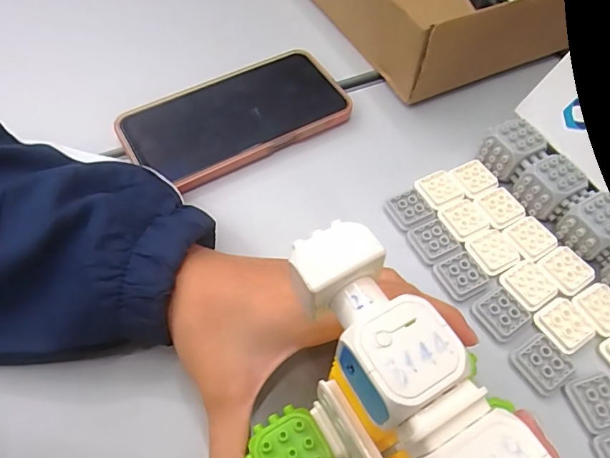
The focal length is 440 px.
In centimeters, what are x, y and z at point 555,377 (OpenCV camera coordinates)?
(13.6, 8.1, 23.7)

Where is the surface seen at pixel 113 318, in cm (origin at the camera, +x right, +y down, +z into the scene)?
(-9.4, 4.4, 21.4)

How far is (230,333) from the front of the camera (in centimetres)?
20.6

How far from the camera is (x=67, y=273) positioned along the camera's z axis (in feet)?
0.708

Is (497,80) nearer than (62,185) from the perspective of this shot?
No

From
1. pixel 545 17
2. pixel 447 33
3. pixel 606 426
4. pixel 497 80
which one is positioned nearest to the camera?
pixel 606 426

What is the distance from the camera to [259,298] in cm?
21.1

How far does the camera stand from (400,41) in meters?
0.325

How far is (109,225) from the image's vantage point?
22.1cm

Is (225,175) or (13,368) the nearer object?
(13,368)

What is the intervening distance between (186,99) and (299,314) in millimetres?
219

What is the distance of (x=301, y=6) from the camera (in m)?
0.593

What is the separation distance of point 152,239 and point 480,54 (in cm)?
28.6

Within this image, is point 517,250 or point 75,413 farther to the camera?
point 517,250

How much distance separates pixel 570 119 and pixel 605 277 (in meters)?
0.106

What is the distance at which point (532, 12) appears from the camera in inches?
13.01

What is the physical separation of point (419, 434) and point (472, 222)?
7.79 inches

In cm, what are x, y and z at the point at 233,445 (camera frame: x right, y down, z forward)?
(-3.1, 9.5, 19.1)

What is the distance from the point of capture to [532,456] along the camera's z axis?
115 mm

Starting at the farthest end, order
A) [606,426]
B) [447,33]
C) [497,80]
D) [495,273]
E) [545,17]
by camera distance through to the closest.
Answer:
1. [497,80]
2. [545,17]
3. [447,33]
4. [495,273]
5. [606,426]

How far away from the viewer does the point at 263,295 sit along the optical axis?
21.2cm

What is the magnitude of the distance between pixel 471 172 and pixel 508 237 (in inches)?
2.17

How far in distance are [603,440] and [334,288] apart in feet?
0.603
